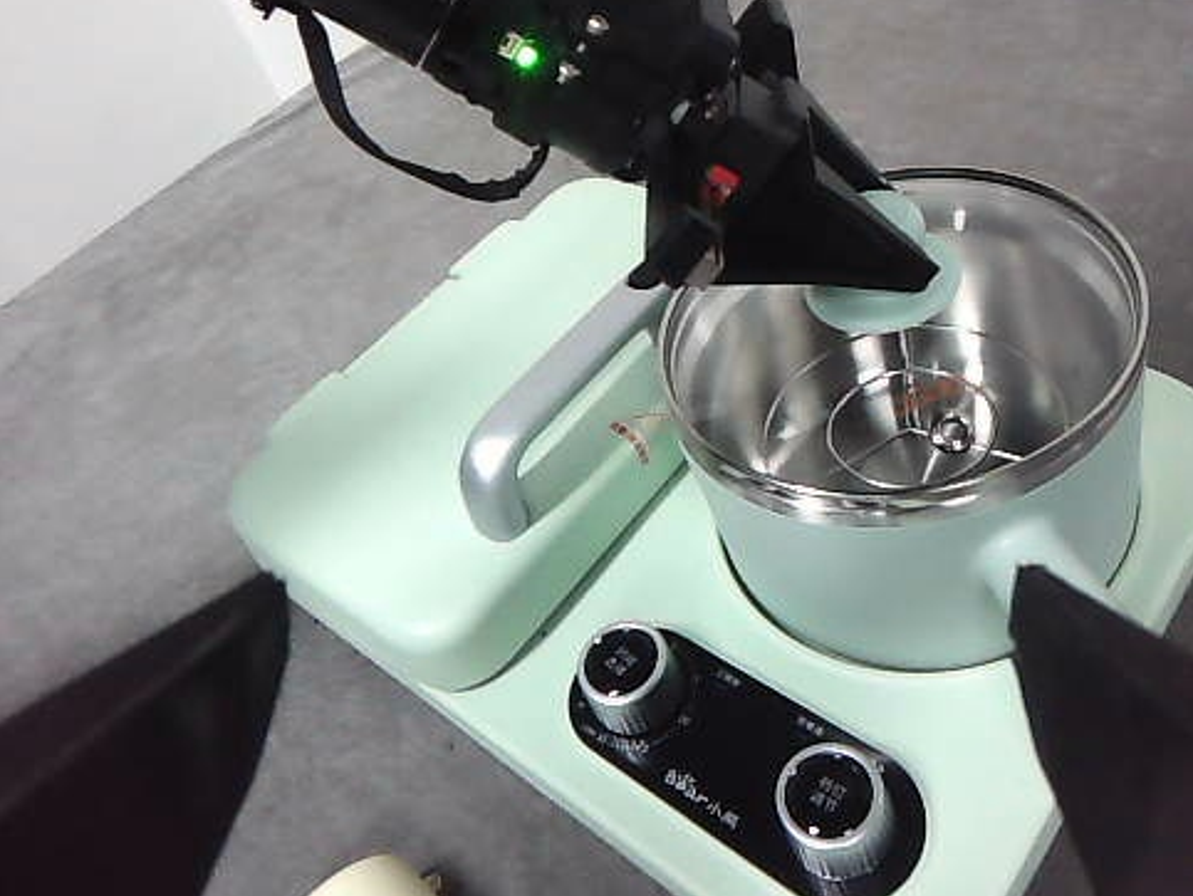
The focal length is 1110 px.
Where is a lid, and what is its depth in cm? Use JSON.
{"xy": [951, 409], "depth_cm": 38.4}
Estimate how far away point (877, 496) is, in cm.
31.7
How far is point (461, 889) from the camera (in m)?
0.42
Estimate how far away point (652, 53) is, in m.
0.29
